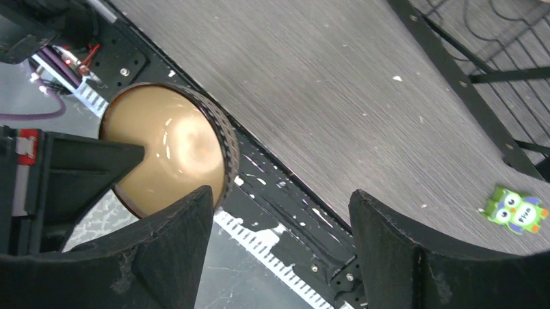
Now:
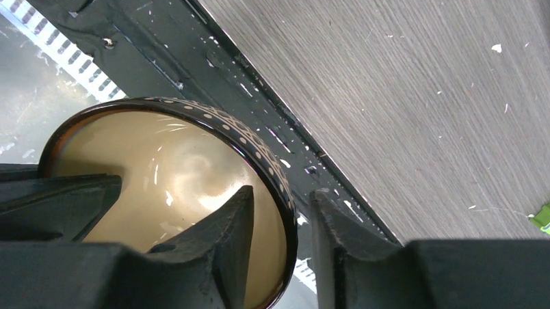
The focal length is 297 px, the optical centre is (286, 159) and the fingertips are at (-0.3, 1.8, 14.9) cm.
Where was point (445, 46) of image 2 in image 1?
[359, 82]
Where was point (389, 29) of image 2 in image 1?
[316, 76]
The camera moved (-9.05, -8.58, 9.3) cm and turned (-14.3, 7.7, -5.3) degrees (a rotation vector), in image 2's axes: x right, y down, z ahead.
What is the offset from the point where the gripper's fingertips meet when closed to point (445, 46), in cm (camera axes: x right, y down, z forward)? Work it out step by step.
Match in image 1: (359, 82)
Lens distortion: small
Without the rotation = (359, 82) rotated by (14.3, -7.7, 5.3) degrees = (334, 5)
Parallax in x = 334 − 445 = -111 px
Pixels from centre = 334 − 286 = 48 px
Depth = (focal length × move right − pixels from centre × move ahead) / parallax = (297 × (-9.05) − 48 × 9.3) / (-111) = (-2687.85 − 446.4) / (-111) = -3134.25 / (-111) = 28.2 cm
Right of the camera ≈ 15.3 cm
Down from the camera ≈ -10.9 cm
Offset = (right, down, depth) − fingertips = (15.3, -10.9, 28.2) − (-0.3, 1.8, 14.9) = (15.6, -12.7, 13.3) cm
Between the fingers? no
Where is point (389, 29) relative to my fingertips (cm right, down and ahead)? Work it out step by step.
Match in image 1: (316, 76)
Lens distortion: small
Without the rotation = (316, 76) rotated by (14.3, -7.7, 5.3) degrees = (289, -9)
Parallax in x = 289 − 389 = -100 px
Pixels from centre = 289 − 286 = 3 px
Depth = (focal length × move right − pixels from centre × move ahead) / parallax = (297 × (-9.05) − 3 × 9.3) / (-100) = (-2687.85 − 27.9) / (-100) = -2715.75 / (-100) = 27.2 cm
Right of the camera ≈ 9.5 cm
Down from the camera ≈ -12.1 cm
Offset = (right, down, depth) − fingertips = (9.5, -12.1, 27.2) − (-0.3, 1.8, 14.9) = (9.8, -13.9, 12.3) cm
Between the fingers? no
